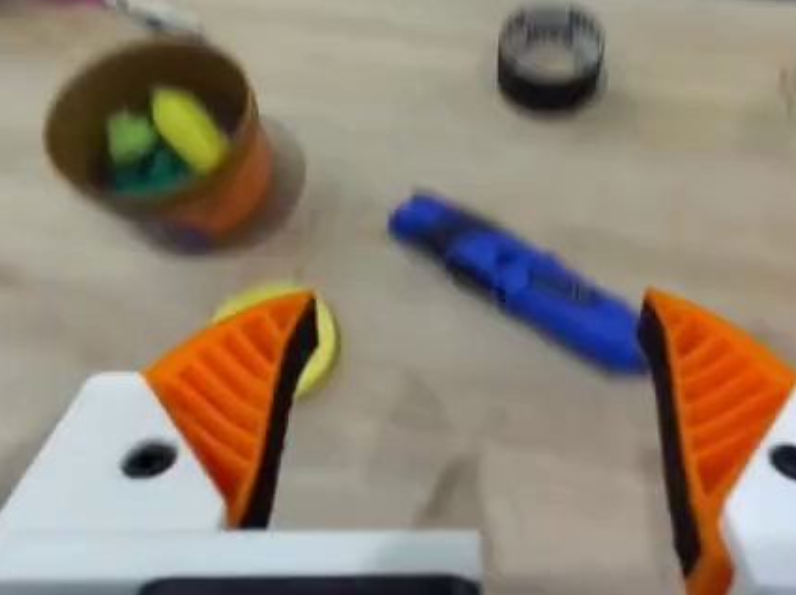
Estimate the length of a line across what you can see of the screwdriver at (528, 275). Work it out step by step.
Real span ≈ 5.0 cm
Opposite edges: (505, 312), (545, 250)
Span in the image = √((545 - 505)² + (312 - 250)²) = 74 px
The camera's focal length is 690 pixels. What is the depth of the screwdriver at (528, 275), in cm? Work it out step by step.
Distance = focal length × real span / span in the image = 690 × 5.0 / 74 = 46.6 cm
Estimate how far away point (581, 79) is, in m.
0.530
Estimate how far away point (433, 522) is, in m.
0.427
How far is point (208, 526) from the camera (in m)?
0.109
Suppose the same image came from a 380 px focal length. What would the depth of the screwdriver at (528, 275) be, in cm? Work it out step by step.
Distance = focal length × real span / span in the image = 380 × 5.0 / 74 = 25.7 cm
